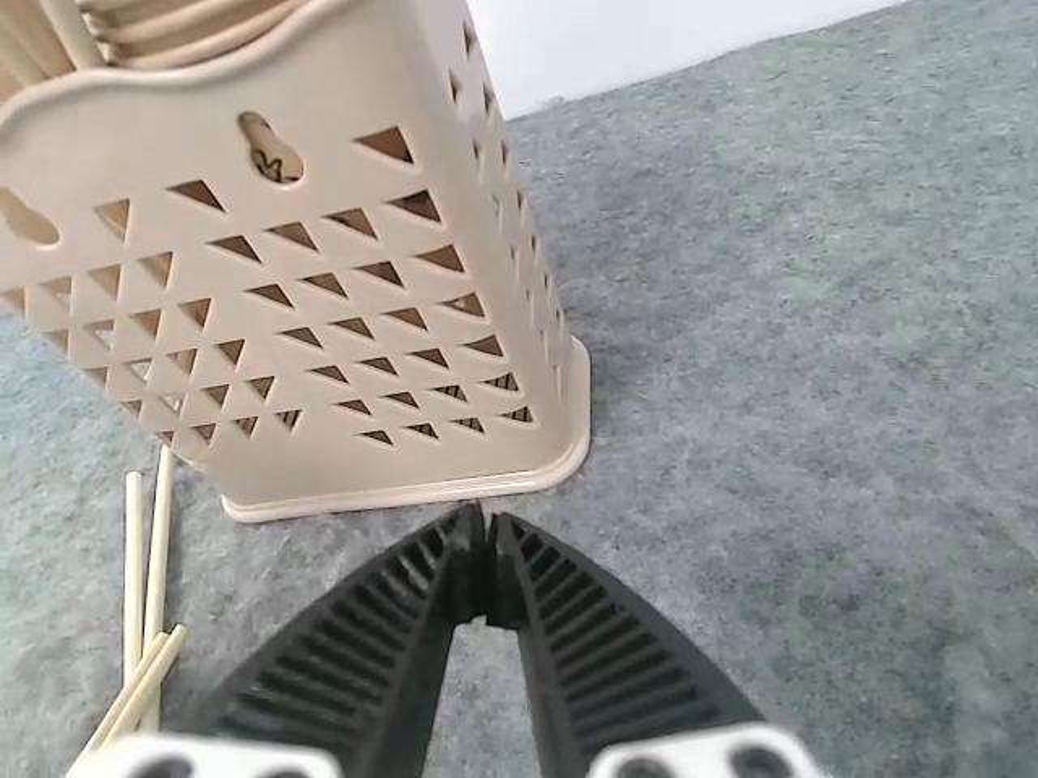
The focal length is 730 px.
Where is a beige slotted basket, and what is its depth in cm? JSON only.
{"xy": [344, 339], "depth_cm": 20.0}
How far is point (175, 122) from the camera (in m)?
0.15
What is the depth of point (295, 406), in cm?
22.3
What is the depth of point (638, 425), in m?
0.25
